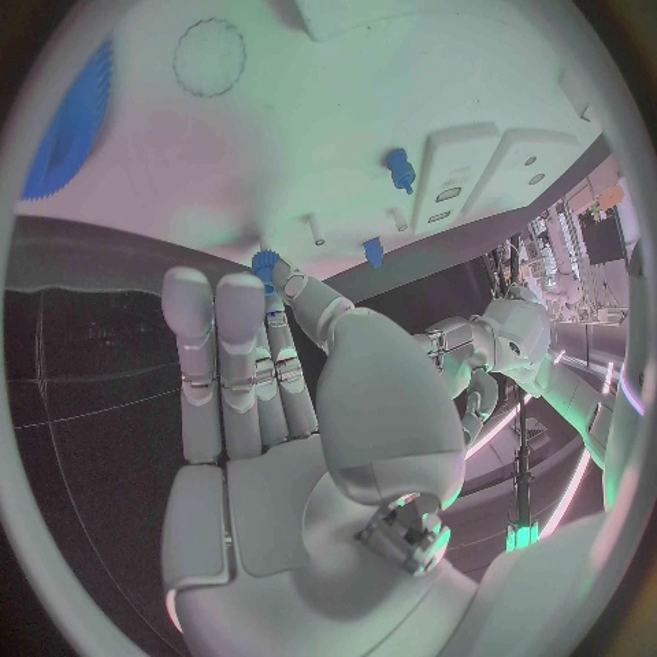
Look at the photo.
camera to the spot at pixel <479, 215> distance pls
18cm or so.

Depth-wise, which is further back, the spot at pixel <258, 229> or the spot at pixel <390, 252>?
Looks like the spot at pixel <390, 252>.

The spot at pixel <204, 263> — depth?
It's roughly 15cm from the lens.

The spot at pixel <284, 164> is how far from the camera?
That's 8cm.

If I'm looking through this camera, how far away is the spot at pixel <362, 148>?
It's roughly 8cm from the lens.

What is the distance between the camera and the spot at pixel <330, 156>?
8cm, roughly.

